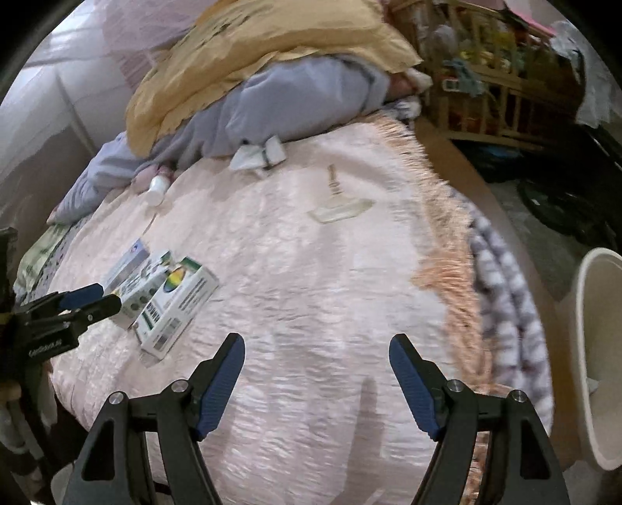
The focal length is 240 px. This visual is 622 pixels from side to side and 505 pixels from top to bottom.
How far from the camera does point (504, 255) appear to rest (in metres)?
0.14

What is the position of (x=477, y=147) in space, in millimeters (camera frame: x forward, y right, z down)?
(736, 698, -547)

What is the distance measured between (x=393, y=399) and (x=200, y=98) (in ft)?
1.80

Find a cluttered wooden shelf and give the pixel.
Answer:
[486, 70]

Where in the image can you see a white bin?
[594, 349]

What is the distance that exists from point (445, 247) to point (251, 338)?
0.17 m

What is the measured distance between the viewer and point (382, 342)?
0.481ft

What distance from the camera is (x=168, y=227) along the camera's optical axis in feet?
1.20

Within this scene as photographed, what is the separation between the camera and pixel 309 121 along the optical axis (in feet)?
1.02

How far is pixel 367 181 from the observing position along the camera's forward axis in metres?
0.24

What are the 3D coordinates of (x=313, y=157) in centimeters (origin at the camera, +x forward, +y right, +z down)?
(30.2, 0.0, -16.3)

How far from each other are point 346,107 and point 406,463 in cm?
41.6

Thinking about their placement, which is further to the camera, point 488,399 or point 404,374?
point 404,374

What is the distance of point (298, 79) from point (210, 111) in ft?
0.63

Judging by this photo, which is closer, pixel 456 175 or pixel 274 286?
pixel 274 286

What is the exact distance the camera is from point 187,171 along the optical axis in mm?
425

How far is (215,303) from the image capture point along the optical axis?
0.21 m

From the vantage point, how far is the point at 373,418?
0.12 meters

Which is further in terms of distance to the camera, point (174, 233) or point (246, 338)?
point (174, 233)
